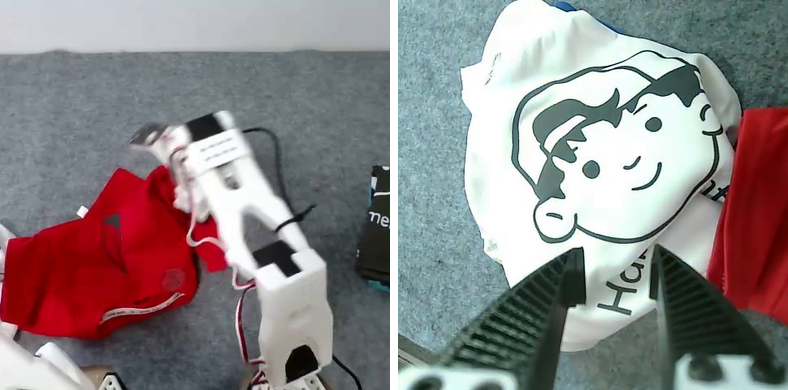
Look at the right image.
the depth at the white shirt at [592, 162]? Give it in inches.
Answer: 8.1
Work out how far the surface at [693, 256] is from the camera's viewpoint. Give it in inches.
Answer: 7.8
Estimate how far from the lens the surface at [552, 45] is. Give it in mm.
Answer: 249
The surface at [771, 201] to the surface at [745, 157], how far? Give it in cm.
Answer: 3.0
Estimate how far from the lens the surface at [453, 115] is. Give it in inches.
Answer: 12.7
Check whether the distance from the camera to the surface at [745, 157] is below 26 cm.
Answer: yes
